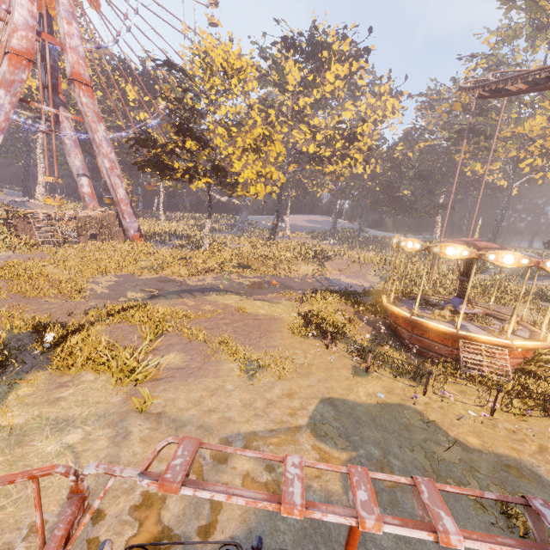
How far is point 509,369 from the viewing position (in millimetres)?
11219

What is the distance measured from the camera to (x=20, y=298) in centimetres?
1368

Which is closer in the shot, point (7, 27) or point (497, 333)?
point (497, 333)

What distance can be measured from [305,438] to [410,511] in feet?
8.22

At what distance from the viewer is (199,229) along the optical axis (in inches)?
2418

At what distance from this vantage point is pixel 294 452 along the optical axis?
653 cm

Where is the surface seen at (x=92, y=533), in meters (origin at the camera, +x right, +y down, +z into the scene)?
(-3.00, 4.24, 4.52)

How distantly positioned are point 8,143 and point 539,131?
108 m

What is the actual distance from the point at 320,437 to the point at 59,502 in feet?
17.8

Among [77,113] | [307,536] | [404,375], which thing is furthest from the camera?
[77,113]

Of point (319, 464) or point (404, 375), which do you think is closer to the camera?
point (319, 464)

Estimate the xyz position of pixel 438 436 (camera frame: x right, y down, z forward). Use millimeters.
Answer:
(4572, 4500, 7680)

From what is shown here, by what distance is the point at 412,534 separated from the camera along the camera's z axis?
105 centimetres

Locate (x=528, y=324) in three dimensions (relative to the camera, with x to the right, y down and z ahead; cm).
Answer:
(1402, 273, 1519)

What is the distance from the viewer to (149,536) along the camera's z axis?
4.56m

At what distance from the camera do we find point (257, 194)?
2802 cm

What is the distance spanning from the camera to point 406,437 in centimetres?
745

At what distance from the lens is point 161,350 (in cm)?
1016

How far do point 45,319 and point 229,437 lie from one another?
959 cm

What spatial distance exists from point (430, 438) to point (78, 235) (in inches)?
1341

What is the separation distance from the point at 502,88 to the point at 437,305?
15.6 metres

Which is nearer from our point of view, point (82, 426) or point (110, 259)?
point (82, 426)

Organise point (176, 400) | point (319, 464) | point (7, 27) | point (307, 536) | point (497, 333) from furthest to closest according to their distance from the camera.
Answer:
point (7, 27) → point (497, 333) → point (176, 400) → point (307, 536) → point (319, 464)
